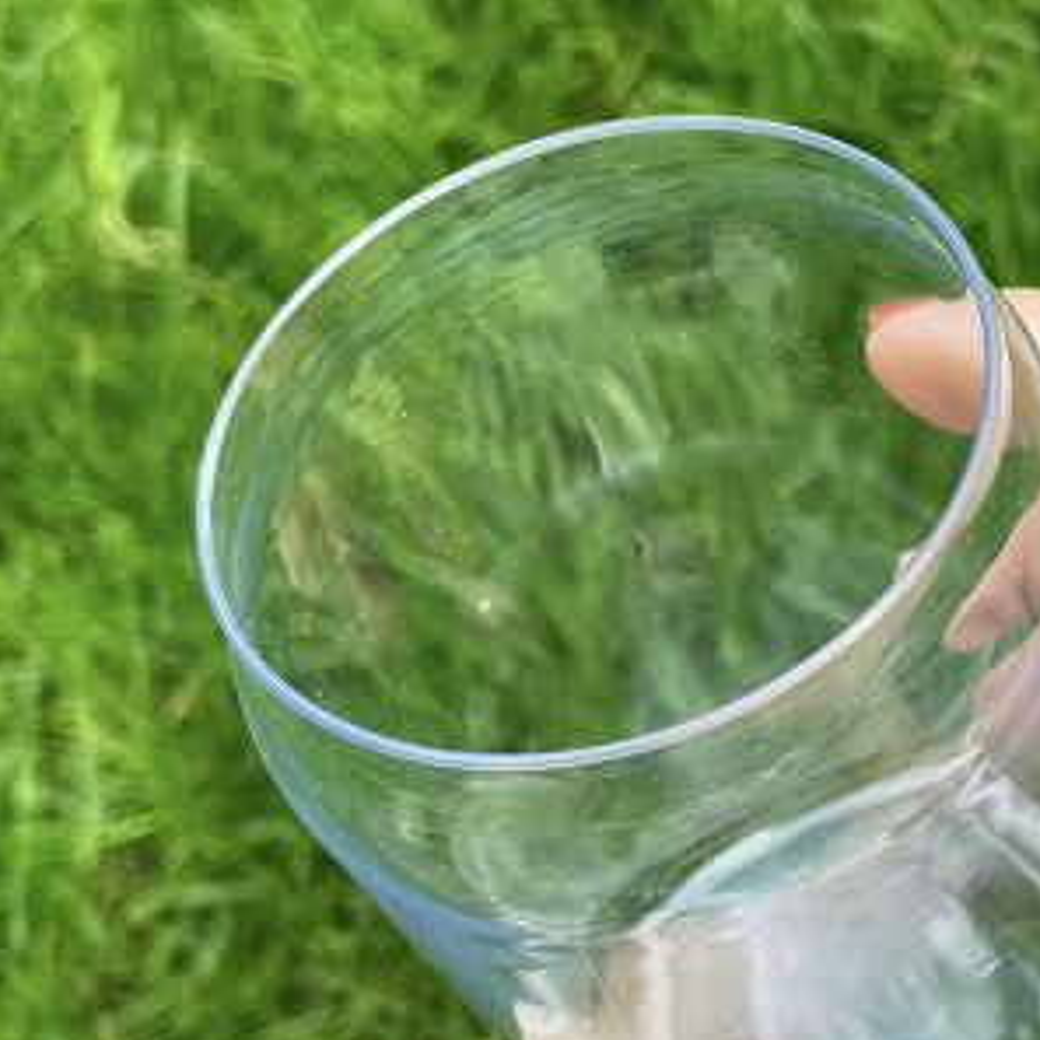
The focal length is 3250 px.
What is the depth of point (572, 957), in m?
0.313
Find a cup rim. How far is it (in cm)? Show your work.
Position in the image: (702, 719)
Edge pixels: (225, 635), (989, 285)
Size in pixels = sqrt((989 - 225)^2 + (635 - 285)^2) = 840 px
Real size: about 7.4 cm
Distance from the camera = focal length * real size / size in pixels = 3250 * 7.4 / 840 = 28.6 cm
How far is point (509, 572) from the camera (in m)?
0.380
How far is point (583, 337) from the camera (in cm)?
36.1
